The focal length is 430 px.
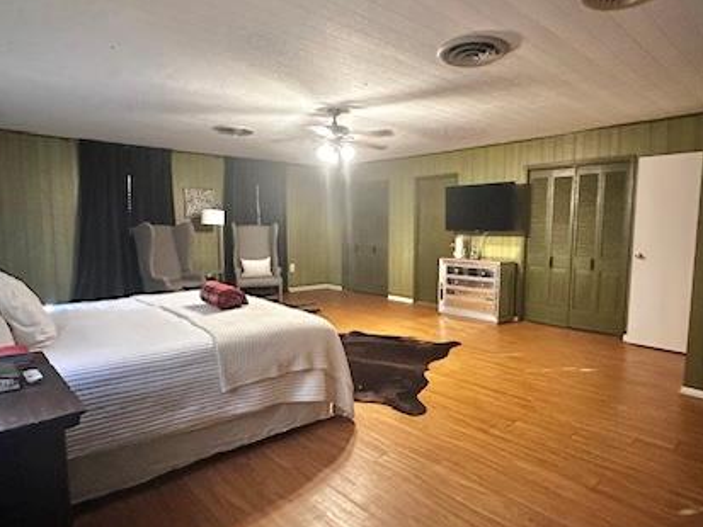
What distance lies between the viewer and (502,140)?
5.44 metres

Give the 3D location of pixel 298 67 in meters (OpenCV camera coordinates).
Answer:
(-0.35, -1.35, 3.02)

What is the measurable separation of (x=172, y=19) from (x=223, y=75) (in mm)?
836

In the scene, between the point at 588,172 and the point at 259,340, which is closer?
the point at 259,340

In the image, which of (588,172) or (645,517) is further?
(588,172)

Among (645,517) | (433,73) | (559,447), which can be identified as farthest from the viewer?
(433,73)

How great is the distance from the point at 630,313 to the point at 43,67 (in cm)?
565

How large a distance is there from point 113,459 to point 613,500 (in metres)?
2.39

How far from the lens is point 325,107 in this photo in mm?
4013

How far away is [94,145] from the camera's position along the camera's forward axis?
5.90m

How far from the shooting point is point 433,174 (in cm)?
653

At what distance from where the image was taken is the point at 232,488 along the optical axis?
2177 mm

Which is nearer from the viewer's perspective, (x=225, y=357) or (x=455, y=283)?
(x=225, y=357)

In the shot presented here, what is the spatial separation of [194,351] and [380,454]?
3.85ft

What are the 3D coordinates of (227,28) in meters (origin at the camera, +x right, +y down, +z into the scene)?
(-0.67, -1.29, 2.45)

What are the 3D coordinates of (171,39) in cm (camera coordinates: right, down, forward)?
(-104, -130, 262)

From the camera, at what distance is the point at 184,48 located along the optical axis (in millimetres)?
2742

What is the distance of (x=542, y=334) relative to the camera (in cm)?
493

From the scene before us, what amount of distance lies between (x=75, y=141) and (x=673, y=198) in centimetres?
700

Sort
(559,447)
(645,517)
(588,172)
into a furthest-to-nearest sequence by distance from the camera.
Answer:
(588,172), (559,447), (645,517)

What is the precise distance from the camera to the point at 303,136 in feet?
17.5

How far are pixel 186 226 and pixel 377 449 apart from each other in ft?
15.5

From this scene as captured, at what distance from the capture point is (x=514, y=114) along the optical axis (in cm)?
415
